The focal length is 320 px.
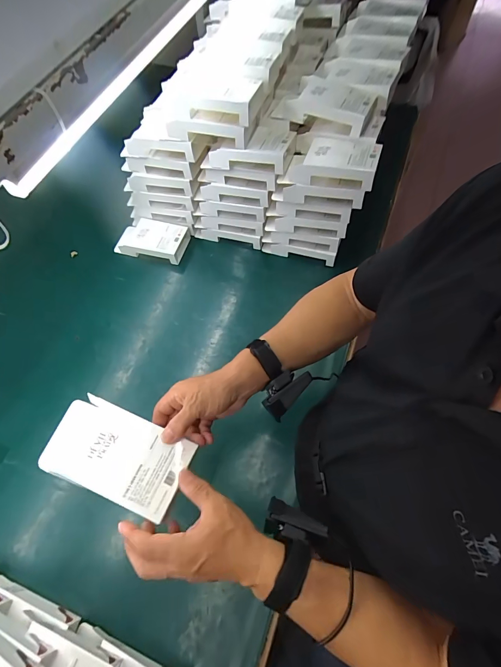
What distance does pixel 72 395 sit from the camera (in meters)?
0.693

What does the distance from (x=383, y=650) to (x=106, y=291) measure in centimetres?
81.2

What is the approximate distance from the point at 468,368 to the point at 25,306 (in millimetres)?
904

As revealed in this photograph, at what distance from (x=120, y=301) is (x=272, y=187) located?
0.451 m

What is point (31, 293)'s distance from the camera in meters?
0.795

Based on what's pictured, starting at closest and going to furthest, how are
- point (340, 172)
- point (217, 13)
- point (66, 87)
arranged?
point (66, 87), point (340, 172), point (217, 13)

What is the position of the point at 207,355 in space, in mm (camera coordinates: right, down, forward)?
(-98, 50, 729)

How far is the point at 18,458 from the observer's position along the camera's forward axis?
643 mm

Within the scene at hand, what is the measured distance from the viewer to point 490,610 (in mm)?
192

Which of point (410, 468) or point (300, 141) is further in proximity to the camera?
point (300, 141)

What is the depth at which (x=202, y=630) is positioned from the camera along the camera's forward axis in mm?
509

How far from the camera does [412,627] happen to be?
0.289m

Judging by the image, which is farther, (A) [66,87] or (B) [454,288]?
(A) [66,87]

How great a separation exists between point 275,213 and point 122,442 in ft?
1.886

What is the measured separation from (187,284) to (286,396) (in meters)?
0.485

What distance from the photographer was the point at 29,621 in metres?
0.465

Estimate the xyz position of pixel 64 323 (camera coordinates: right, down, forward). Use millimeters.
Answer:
(-437, -22, 760)

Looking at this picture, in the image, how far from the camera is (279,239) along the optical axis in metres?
0.799

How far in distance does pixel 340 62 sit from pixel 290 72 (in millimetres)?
133

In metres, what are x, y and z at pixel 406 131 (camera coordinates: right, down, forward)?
(0.538, -0.696, 1.116)

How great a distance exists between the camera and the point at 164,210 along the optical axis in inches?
32.38

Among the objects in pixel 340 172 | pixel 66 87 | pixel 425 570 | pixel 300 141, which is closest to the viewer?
pixel 425 570

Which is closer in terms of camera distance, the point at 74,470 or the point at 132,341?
the point at 74,470
